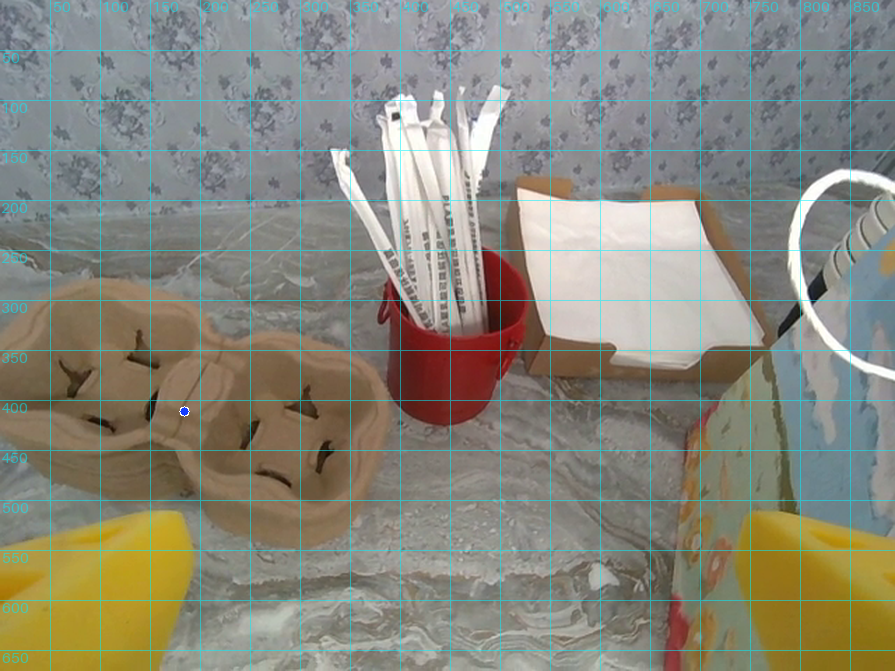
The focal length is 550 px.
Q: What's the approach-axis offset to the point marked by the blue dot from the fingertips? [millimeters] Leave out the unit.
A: 175
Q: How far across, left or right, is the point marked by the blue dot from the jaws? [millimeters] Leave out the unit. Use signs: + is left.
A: 148
